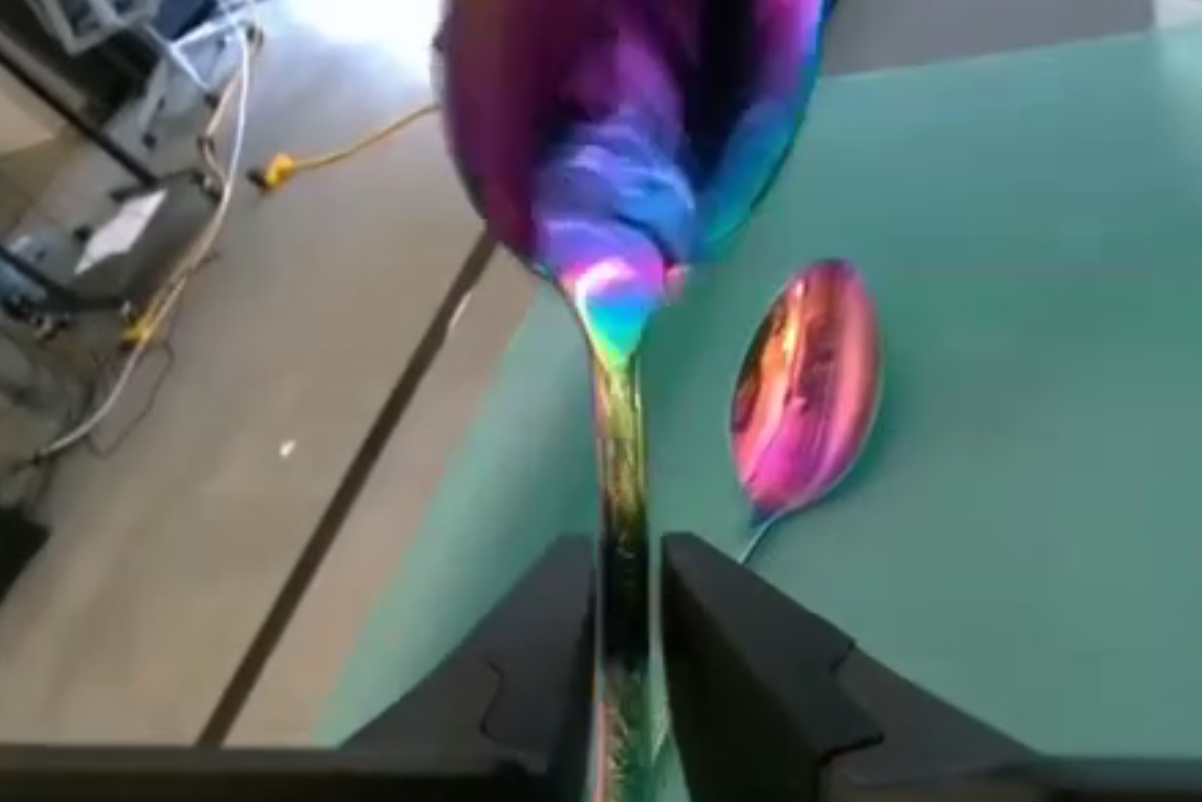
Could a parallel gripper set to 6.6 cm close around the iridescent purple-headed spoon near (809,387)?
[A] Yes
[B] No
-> A
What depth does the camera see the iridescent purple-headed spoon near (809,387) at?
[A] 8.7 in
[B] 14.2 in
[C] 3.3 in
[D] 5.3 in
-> A
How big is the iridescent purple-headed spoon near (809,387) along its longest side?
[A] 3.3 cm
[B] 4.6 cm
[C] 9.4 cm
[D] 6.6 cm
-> D
